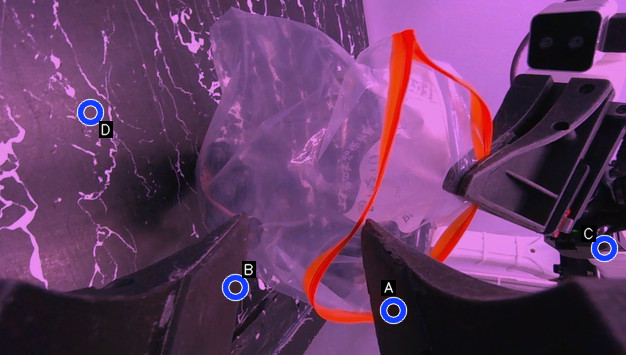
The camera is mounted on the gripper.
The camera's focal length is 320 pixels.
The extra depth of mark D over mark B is 0.129 meters.
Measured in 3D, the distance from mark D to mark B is 0.215 meters.
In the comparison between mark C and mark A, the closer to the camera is mark A.
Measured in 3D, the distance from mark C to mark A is 0.335 meters.
